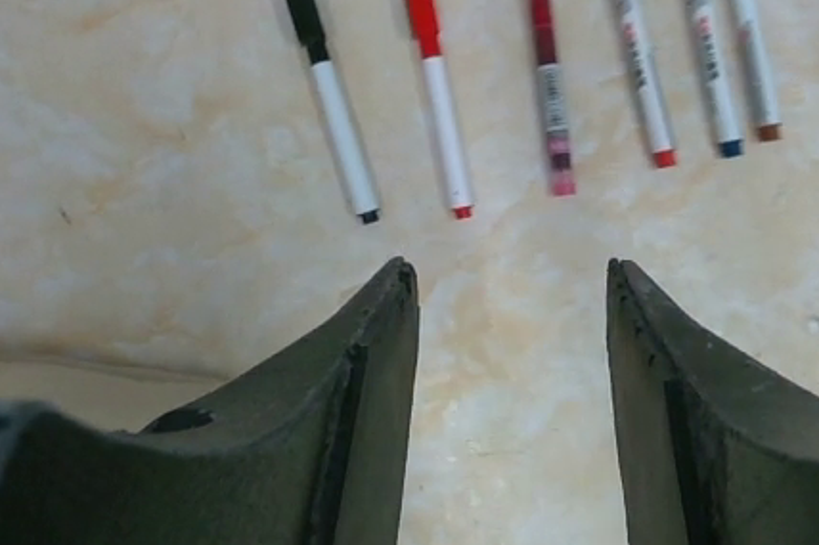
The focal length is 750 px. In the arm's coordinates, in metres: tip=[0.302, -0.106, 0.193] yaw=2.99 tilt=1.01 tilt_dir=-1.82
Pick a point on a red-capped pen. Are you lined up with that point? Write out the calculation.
Red-capped pen: pixel (439, 100)
Going straight down, the gripper lands at: (459, 282)
Gap right in the picture ~ -0.010 m
Gap up in the picture ~ 0.079 m
Picture right, in the arm's axes = (cos(yaw), sin(yaw)) = (cos(2.99), sin(2.99)) = (-0.989, 0.151)
Picture up, in the arm's axes = (-sin(yaw), cos(yaw)) = (-0.151, -0.989)
Move = gap right * picture right + gap up * picture up = -0.010 * (-0.989, 0.151) + 0.079 * (-0.151, -0.989) = (-0.002, -0.080) m
Goal = tip + move = (0.302, -0.106) + (-0.002, -0.080) = (0.300, -0.186) m
Distance to move = sqrt((-0.002)**2 + (-0.080)**2) = 0.080 m
Lined up (within 0.02 m)? 0.080 >= 0.02, so no
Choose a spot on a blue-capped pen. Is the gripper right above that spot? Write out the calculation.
Blue-capped pen: pixel (697, 12)
Going straight down, the gripper lands at: (459, 282)
Gap right in the picture ~ 0.109 m
Gap up in the picture ~ 0.125 m
Picture right, in the arm's axes = (cos(yaw), sin(yaw)) = (cos(2.99), sin(2.99)) = (-0.989, 0.151)
Picture up, in the arm's axes = (-sin(yaw), cos(yaw)) = (-0.151, -0.989)
Move = gap right * picture right + gap up * picture up = 0.109 * (-0.989, 0.151) + 0.125 * (-0.151, -0.989) = (-0.127, -0.107) m
Goal = tip + move = (0.302, -0.106) + (-0.127, -0.107) = (0.175, -0.213) m
Distance to move = sqrt((-0.127)**2 + (-0.107)**2) = 0.166 m
Lined up (within 0.02 m)? 0.166 >= 0.02, so no
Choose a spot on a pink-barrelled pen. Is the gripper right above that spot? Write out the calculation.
Pink-barrelled pen: pixel (544, 69)
Going straight down, the gripper lands at: (459, 282)
Gap right in the picture ~ 0.036 m
Gap up in the picture ~ 0.095 m
Picture right, in the arm's axes = (cos(yaw), sin(yaw)) = (cos(2.99), sin(2.99)) = (-0.989, 0.151)
Picture up, in the arm's axes = (-sin(yaw), cos(yaw)) = (-0.151, -0.989)
Move = gap right * picture right + gap up * picture up = 0.036 * (-0.989, 0.151) + 0.095 * (-0.151, -0.989) = (-0.050, -0.089) m
Goal = tip + move = (0.302, -0.106) + (-0.050, -0.089) = (0.252, -0.195) m
Distance to move = sqrt((-0.050)**2 + (-0.089)**2) = 0.102 m
Lined up (within 0.02 m)? 0.102 >= 0.02, so no
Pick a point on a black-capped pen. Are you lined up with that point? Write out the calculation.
Black-capped pen: pixel (332, 104)
Going straight down, the gripper lands at: (459, 282)
Gap right in the picture ~ -0.056 m
Gap up in the picture ~ 0.075 m
Picture right, in the arm's axes = (cos(yaw), sin(yaw)) = (cos(2.99), sin(2.99)) = (-0.989, 0.151)
Picture up, in the arm's axes = (-sin(yaw), cos(yaw)) = (-0.151, -0.989)
Move = gap right * picture right + gap up * picture up = -0.056 * (-0.989, 0.151) + 0.075 * (-0.151, -0.989) = (0.044, -0.083) m
Goal = tip + move = (0.302, -0.106) + (0.044, -0.083) = (0.346, -0.189) m
Distance to move = sqrt(0.044**2 + (-0.083)**2) = 0.094 m
Lined up (within 0.02 m)? 0.094 >= 0.02, so no
